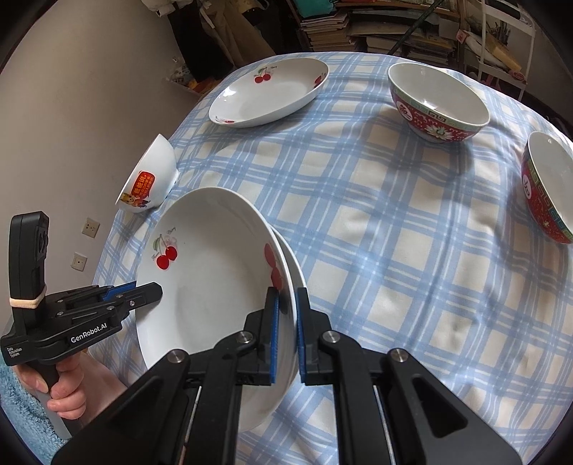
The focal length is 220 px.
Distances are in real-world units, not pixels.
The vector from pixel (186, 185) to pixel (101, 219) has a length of 1.002 m.
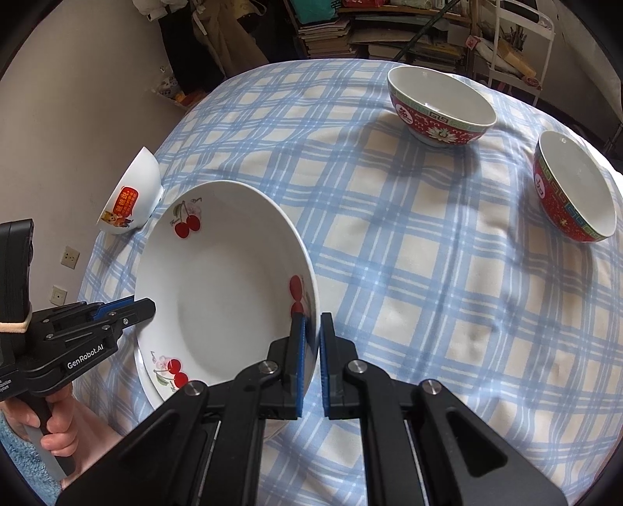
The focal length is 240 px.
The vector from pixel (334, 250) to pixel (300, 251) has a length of 0.060 m.
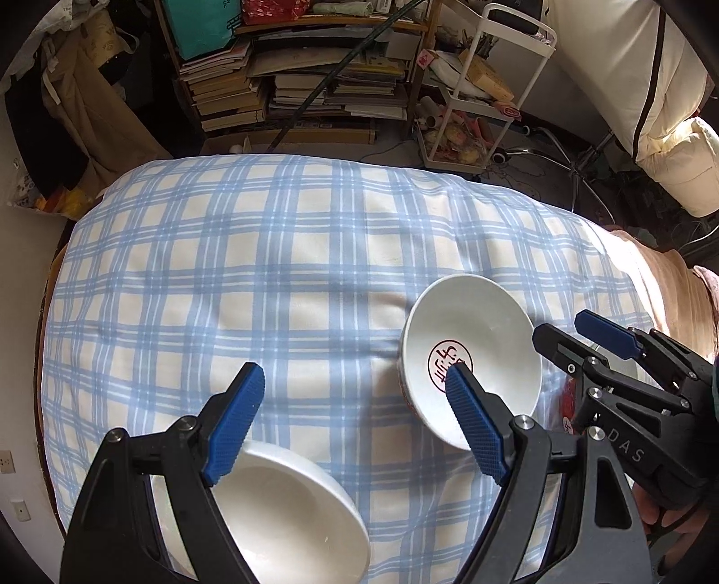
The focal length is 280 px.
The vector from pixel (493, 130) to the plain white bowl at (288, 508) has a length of 1.270 m.
